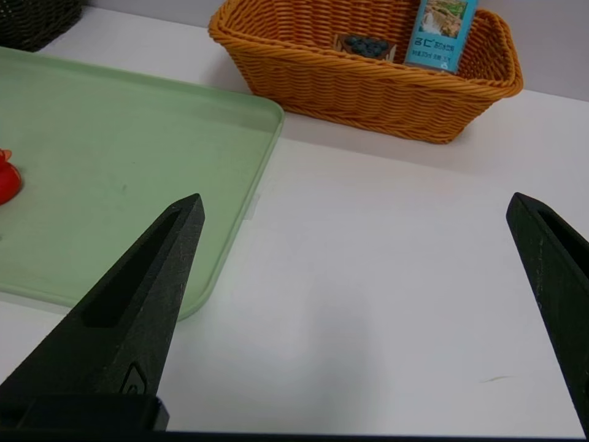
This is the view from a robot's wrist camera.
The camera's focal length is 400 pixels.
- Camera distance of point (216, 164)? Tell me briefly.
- About 368 millimetres from the camera.
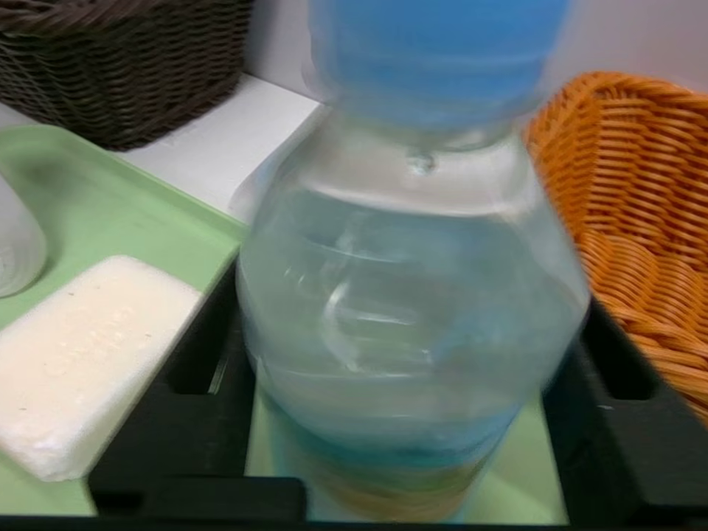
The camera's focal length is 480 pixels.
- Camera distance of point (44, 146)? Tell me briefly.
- About 316 millimetres from the camera.
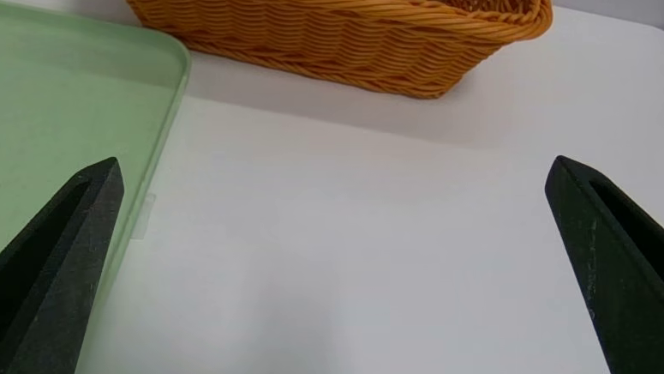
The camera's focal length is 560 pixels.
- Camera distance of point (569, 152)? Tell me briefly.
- About 398 millimetres from the camera.
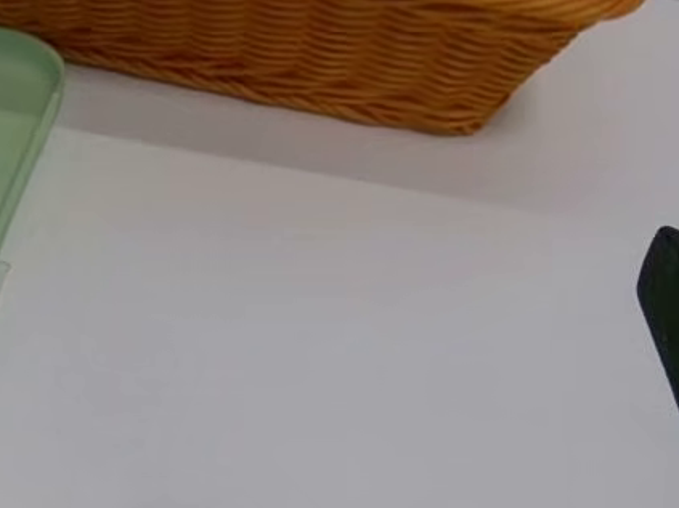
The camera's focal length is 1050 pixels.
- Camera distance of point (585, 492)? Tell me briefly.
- About 337 millimetres from the camera.
